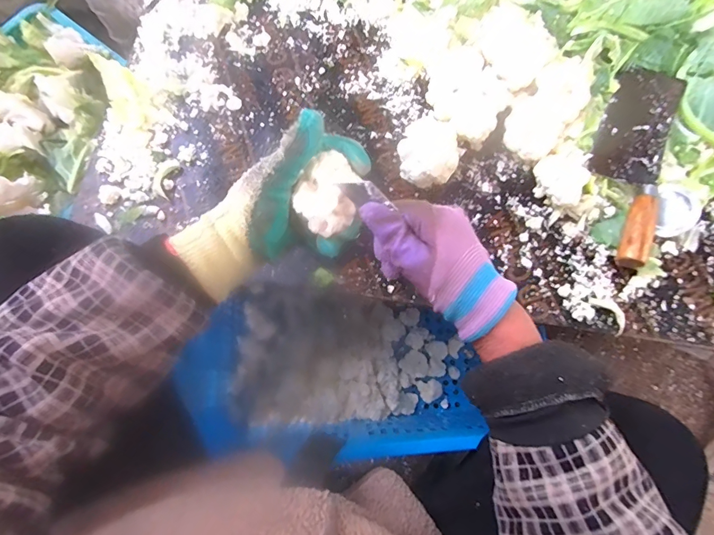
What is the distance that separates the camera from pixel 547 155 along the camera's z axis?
1.689 ft

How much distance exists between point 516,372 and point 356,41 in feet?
1.688

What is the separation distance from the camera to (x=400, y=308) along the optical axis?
0.839 m

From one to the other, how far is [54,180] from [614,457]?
31.05 inches

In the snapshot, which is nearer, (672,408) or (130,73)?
(130,73)

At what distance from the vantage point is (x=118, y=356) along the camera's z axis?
0.950 ft

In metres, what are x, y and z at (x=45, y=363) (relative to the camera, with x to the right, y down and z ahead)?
(-0.208, 0.064, 0.268)

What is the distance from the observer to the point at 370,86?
1.852 feet

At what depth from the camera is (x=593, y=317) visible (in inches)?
18.95

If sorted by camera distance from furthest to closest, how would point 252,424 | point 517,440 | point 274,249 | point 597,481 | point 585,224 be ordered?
point 252,424 > point 585,224 > point 274,249 > point 517,440 > point 597,481

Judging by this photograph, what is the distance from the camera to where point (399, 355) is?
32.02 inches

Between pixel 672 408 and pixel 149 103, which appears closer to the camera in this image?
pixel 149 103

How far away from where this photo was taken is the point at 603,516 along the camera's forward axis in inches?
10.25

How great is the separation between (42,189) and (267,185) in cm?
51.1

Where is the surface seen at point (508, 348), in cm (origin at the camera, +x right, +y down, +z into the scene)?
(11.1, 5.9, 29.4)

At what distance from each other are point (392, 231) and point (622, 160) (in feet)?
1.273

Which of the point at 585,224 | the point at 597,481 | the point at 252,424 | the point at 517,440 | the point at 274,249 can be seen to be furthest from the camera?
the point at 252,424

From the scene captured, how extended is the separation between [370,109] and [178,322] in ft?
1.286

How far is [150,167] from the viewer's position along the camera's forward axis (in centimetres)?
52.0

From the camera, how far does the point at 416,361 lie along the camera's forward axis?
0.801 meters

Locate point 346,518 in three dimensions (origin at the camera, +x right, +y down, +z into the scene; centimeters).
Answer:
(-0.7, 16.2, 25.9)

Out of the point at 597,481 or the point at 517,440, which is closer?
the point at 597,481

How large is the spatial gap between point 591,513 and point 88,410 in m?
0.354
